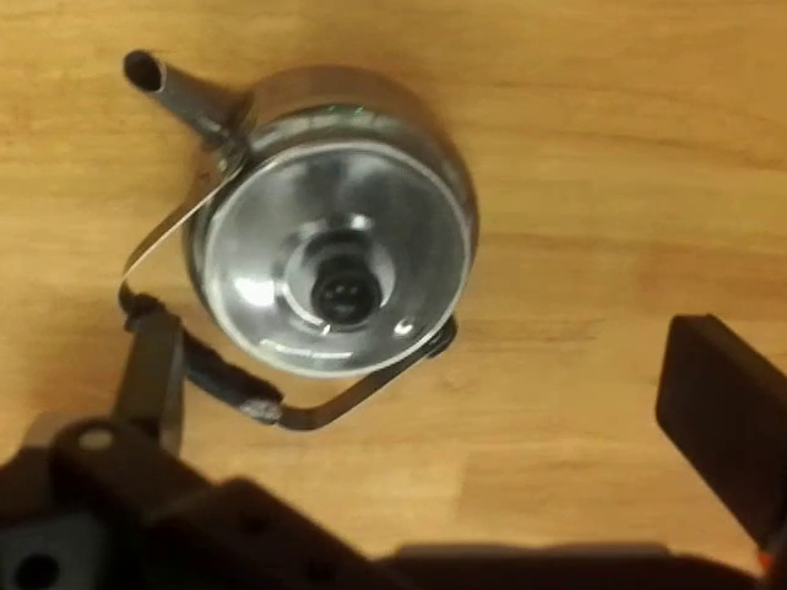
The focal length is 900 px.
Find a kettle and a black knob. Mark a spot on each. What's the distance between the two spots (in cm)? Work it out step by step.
Kettle: at (327, 211), depth ≈ 30.9 cm
Black knob: at (348, 295), depth ≈ 31.3 cm
Difference in the image plane ≈ 3.0 cm
Depth difference = 31.3 - 30.9 = 0.4 cm
Total distance = √(difference in the image plane² + depth difference²) = √(3.0² + 0.4²) = 3.0 cm
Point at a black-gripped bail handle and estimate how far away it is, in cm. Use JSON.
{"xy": [218, 377], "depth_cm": 36.5}
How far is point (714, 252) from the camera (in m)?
0.415
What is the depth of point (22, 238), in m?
0.400
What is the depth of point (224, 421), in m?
0.450
